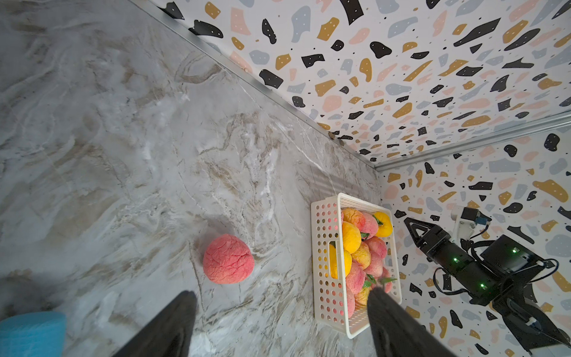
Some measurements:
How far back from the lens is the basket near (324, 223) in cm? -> ~42.9 centimetres
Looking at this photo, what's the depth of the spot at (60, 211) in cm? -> ~19.0 centimetres
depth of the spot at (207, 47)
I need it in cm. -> ~34.9 centimetres
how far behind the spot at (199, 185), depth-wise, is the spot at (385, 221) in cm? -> ~31.1 centimetres
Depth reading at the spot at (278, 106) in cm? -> ~44.9 centimetres
